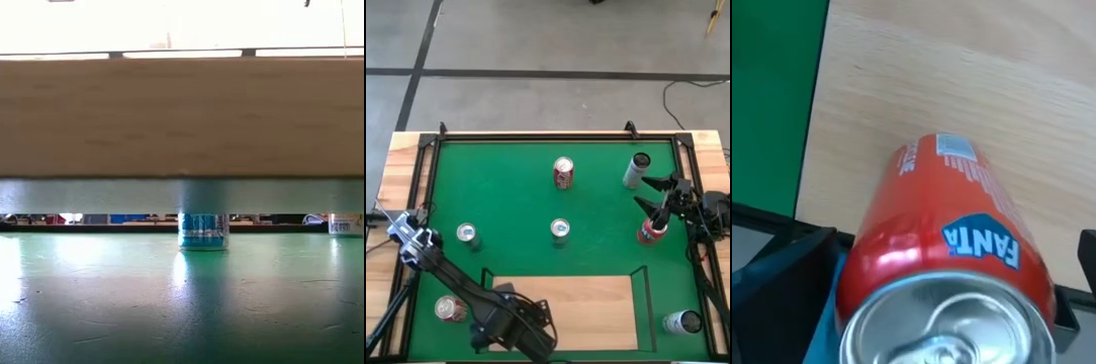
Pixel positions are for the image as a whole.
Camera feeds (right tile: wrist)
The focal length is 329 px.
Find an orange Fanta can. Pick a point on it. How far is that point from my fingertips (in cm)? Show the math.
Where the fingertips would meet: at (960, 242), depth ≈ 11.0 cm
Orange Fanta can: at (942, 268), depth ≈ 8.3 cm
Forward = object depth − fingertip depth = 8.3 − 11.0 = -2.7 cm
Right of the fingertips ≈ -0.7 cm
Down from the fingertips ≈ 0.2 cm
Straight-line distance = √(forward² + right² + down²) = √((-2.7)² + (-0.7)² + 0.2²) = 2.8 cm
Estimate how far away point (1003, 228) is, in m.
0.095
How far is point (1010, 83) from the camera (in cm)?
18.1
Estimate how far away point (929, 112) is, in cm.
18.6
